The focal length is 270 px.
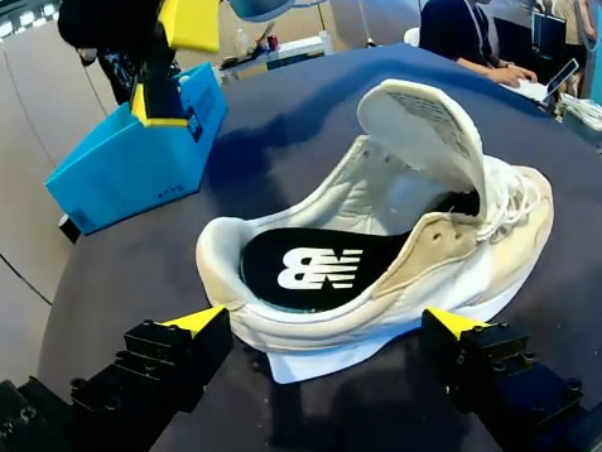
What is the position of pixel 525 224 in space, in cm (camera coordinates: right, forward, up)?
(15.6, 13.8, -0.1)

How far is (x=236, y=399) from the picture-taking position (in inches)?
6.86

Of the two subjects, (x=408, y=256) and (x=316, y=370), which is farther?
(x=316, y=370)

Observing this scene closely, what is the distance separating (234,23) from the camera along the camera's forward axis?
1730 millimetres

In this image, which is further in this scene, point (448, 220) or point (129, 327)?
point (129, 327)

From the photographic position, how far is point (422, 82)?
476 millimetres

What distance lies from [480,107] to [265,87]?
1.833 ft

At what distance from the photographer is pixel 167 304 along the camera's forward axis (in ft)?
0.835

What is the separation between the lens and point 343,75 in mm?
606

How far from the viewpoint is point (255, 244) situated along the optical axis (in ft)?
0.503

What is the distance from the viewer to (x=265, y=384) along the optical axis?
17.9 cm

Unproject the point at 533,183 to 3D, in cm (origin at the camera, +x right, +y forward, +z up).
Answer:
(18.0, 14.8, 3.0)

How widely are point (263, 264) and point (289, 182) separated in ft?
0.677

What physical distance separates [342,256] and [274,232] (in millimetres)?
44

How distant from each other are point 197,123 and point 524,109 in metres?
0.606

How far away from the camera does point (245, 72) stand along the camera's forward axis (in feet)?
5.952

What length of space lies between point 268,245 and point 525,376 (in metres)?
0.140

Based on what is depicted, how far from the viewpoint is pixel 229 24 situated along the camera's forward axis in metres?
1.739

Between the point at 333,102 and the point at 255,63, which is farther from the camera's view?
the point at 255,63

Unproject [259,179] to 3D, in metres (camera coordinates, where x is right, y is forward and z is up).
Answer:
(-0.058, 0.360, 0.062)

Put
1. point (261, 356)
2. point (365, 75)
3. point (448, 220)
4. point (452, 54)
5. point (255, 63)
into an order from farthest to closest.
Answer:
point (255, 63) > point (452, 54) > point (365, 75) > point (261, 356) > point (448, 220)

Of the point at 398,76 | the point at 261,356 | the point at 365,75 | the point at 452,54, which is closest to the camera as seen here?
the point at 261,356

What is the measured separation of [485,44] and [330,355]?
146.8cm
